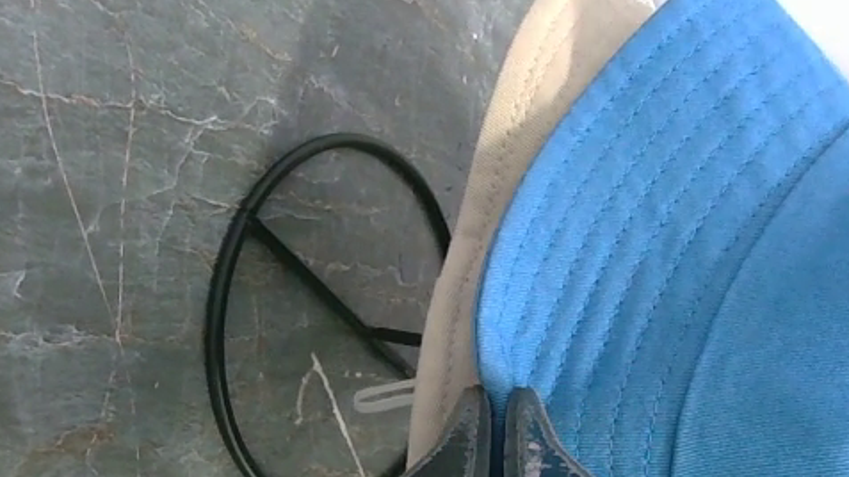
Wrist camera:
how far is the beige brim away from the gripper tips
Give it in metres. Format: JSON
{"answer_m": 0.096}
